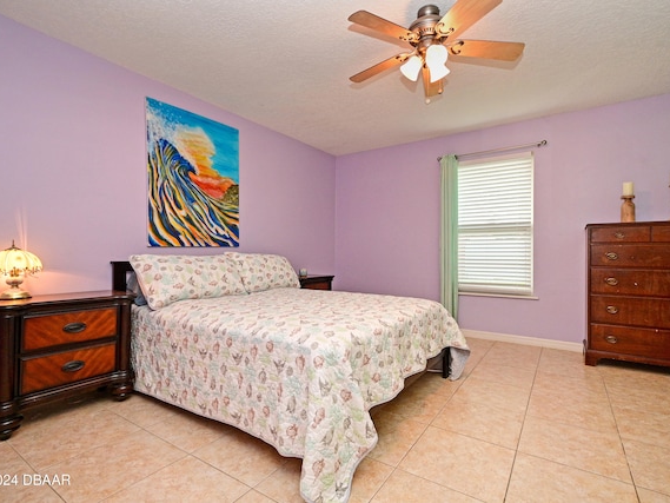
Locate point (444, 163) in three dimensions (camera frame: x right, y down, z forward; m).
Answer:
(1.34, -1.08, 3.90)

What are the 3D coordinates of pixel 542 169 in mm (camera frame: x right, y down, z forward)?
(2247, -893, 3414)

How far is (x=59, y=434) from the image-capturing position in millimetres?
1904

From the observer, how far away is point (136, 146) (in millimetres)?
2773

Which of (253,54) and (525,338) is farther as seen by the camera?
(525,338)

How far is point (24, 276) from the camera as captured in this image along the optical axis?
7.29 ft

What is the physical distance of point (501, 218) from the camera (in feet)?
12.0

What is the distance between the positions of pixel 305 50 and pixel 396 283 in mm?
2997

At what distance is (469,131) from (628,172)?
1623 mm

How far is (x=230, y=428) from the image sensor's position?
1.96m

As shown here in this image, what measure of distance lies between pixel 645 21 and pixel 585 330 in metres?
2.66

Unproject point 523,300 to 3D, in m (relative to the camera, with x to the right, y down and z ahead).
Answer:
(2.11, 0.55, 3.53)

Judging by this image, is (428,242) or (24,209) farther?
(428,242)

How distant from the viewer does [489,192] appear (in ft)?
12.2

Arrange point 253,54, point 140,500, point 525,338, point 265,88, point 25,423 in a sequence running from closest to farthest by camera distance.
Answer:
point 140,500 < point 25,423 < point 253,54 < point 265,88 < point 525,338

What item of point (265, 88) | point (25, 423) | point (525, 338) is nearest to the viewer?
point (25, 423)

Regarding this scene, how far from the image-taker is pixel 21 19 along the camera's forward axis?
2184 mm

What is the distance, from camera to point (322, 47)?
232 centimetres

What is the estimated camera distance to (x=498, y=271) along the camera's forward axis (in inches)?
145

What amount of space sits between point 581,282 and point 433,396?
7.12 feet

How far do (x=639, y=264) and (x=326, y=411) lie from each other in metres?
2.94

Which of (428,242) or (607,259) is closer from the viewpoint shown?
(607,259)

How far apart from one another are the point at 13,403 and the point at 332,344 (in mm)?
1813
